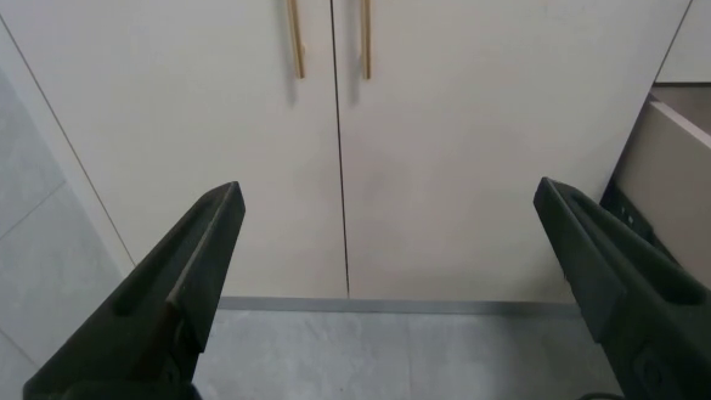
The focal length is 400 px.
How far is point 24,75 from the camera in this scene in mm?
531

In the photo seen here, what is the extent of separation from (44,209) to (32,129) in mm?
117

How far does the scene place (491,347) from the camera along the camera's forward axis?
801 millimetres

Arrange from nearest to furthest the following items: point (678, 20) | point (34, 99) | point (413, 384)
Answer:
point (678, 20)
point (34, 99)
point (413, 384)

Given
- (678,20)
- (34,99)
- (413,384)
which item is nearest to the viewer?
(678,20)

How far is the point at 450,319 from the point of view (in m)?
0.853

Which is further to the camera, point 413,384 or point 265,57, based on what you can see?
point 413,384

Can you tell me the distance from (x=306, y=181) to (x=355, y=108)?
14.2 centimetres

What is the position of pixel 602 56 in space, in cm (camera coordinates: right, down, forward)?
(29.9, -17.4, 47.8)

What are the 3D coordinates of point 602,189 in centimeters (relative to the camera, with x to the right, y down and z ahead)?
(37.3, -1.6, 59.2)

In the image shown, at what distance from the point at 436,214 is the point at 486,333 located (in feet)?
1.143

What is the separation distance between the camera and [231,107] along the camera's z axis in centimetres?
54.3

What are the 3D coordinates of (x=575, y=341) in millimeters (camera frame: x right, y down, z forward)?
(457, 294, 806)

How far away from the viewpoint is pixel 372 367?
772mm

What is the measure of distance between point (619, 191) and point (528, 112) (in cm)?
20.1

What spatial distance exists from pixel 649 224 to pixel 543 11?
1.003ft

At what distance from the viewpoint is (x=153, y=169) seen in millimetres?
610

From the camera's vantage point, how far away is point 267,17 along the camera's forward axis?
18.51 inches

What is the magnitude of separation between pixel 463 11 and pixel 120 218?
2.007 feet

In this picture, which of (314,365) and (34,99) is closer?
(34,99)

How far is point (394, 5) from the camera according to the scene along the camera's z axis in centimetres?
45.5

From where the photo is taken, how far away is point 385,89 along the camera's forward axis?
0.517 m

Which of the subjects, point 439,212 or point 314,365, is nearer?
point 439,212
